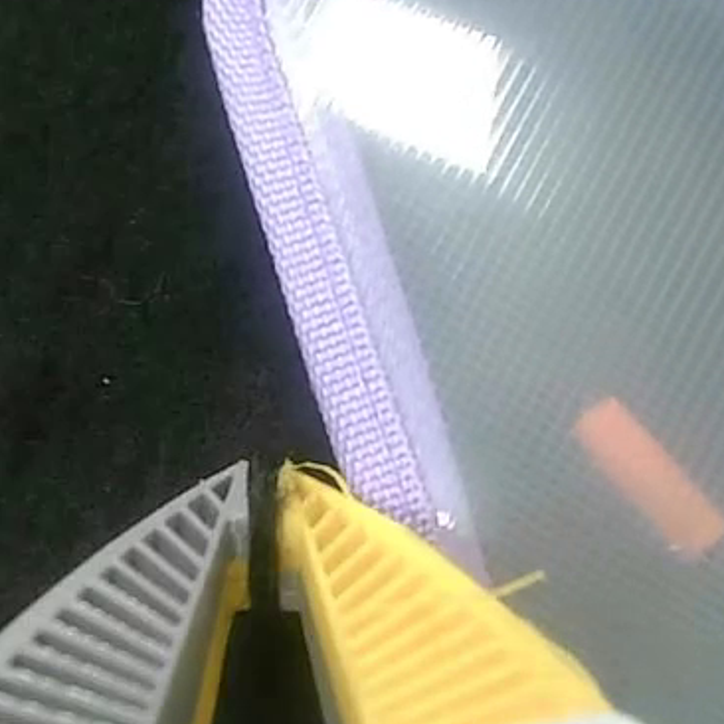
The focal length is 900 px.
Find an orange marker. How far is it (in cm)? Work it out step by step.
Position in the image: (622, 448)
Edge pixels: (587, 409), (712, 547)
Apparent size = √((712 - 587)² + (547 - 409)²) = 186 px
True size ≈ 2.9 cm
Depth = focal length · true size / apparent size = 900 · 2.9 / 186 = 14.0 cm
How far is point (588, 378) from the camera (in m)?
0.148
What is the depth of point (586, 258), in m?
0.151
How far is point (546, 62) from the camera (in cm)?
15.6
